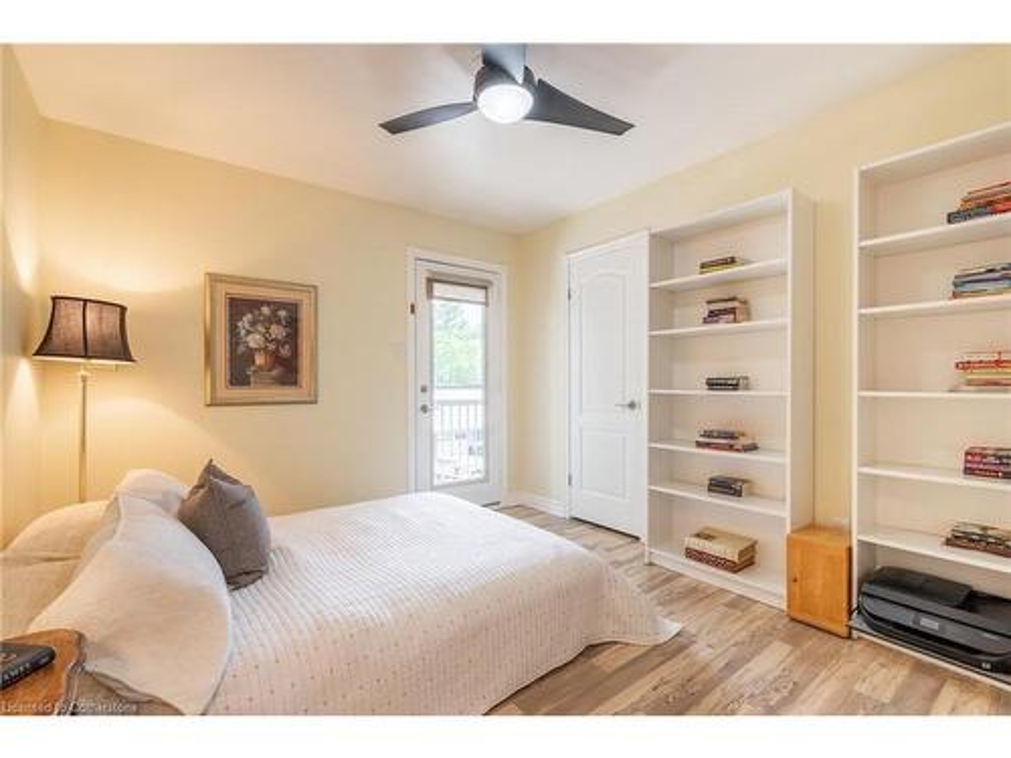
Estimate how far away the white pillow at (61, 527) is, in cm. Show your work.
Opposite edges: (0, 555), (107, 500)
True size ≈ 43.1 cm
Size in the image = sqrt((107 - 0)^2 + (555 - 500)^2) = 120 px
Focal length ≈ 450 px
Depth = focal length * true size / size in the image = 450 * 43.1 / 120 = 161.6 cm
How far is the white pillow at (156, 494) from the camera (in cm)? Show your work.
Opposite edges: (122, 477), (185, 498)
True size ≈ 25.3 cm
Size in the image = sqrt((185 - 122)^2 + (498 - 477)^2) = 66 px
Depth = focal length * true size / size in the image = 450 * 25.3 / 66 = 172.5 cm
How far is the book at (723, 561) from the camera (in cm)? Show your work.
Opposite edges: (684, 556), (754, 564)
True size ≈ 40.3 cm
Size in the image = sqrt((754 - 684)^2 + (564 - 556)^2) = 70 px
Depth = focal length * true size / size in the image = 450 * 40.3 / 70 = 259.1 cm
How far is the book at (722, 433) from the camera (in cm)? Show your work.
Opposite edges: (700, 432), (746, 435)
True size ≈ 27.7 cm
Size in the image = sqrt((746 - 700)^2 + (435 - 432)^2) = 46 px
Depth = focal length * true size / size in the image = 450 * 27.7 / 46 = 271.0 cm
